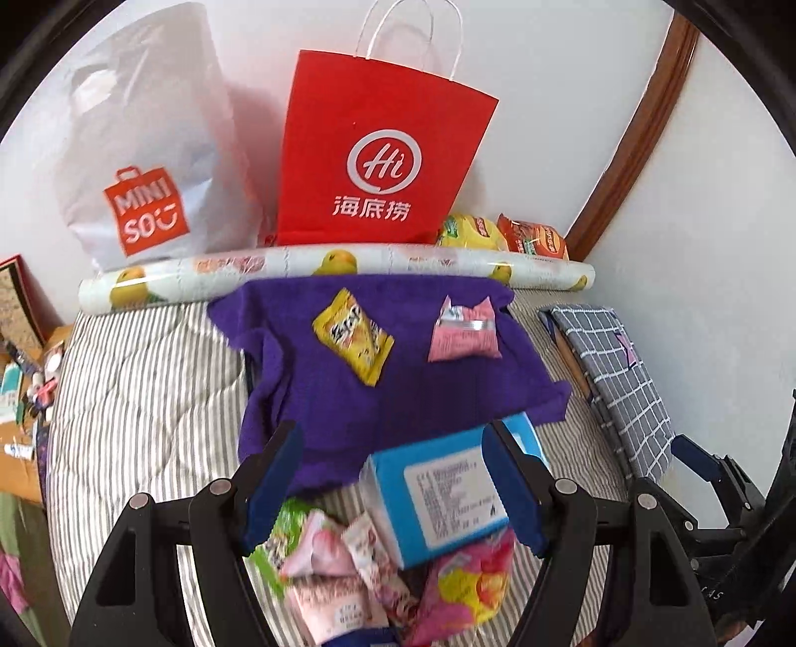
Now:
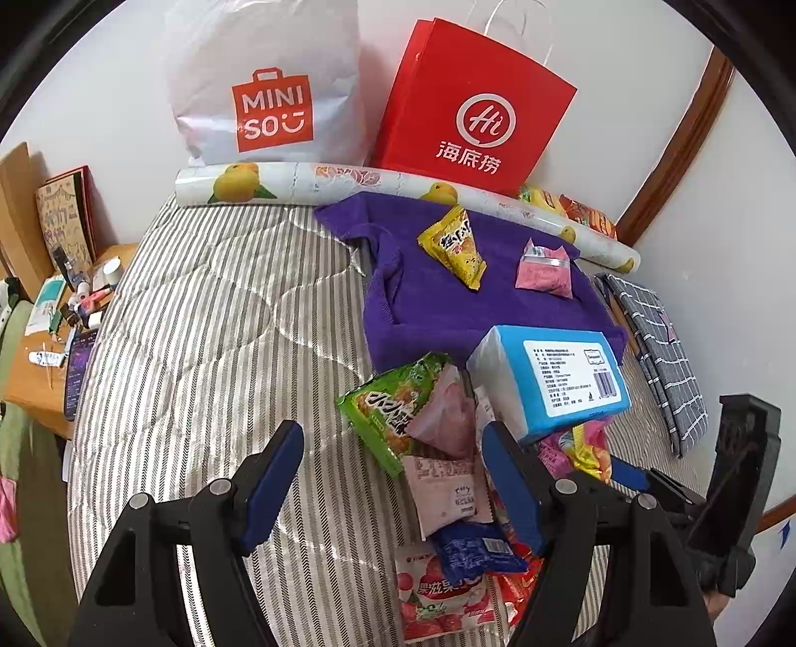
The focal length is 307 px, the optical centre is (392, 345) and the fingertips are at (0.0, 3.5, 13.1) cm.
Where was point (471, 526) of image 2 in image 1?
[361, 635]
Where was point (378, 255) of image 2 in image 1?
[262, 364]
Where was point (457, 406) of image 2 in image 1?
[326, 549]
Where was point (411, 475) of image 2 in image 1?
[296, 601]
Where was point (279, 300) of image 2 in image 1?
[176, 426]
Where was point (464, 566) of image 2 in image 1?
out of view
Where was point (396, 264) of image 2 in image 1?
[279, 374]
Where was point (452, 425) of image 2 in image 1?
[324, 563]
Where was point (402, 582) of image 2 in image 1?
out of view
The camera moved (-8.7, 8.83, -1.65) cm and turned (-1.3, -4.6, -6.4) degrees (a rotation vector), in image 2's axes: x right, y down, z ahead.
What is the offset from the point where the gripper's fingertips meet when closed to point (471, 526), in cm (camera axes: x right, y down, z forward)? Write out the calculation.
Match in image 1: (361, 635)
Lens distortion: too large to triangulate
Depth: about 17.3 cm
Right of the camera: about 5.3 cm
Down from the camera: about 12.0 cm
Offset = (right, down, depth) - fingertips = (5.3, 12.0, 17.3) - (0.0, 3.5, 13.1) = (5.3, 8.5, 4.2) cm
If I closed now, would that point be between the fingertips? no
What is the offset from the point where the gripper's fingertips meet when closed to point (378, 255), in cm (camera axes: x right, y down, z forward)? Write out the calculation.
Match in image 1: (262, 364)
Lens distortion: too large to triangulate
Depth: about 29.2 cm
Right of the camera: about -1.4 cm
Down from the camera: about -8.9 cm
Offset = (right, down, depth) - fingertips = (-1.4, -8.9, 29.2) - (0.0, 3.5, 13.1) = (-1.4, -12.4, 16.1) cm
If I closed now, would that point be between the fingertips? no
